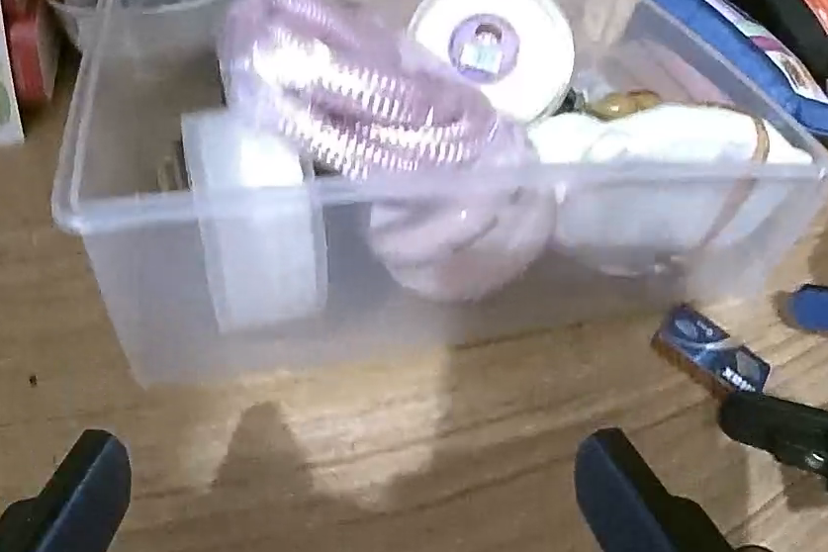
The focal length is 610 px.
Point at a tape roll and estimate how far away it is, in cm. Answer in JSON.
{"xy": [263, 245], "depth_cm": 13.6}
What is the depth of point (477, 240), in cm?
15.5
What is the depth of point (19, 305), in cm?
18.4
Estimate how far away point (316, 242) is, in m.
0.140
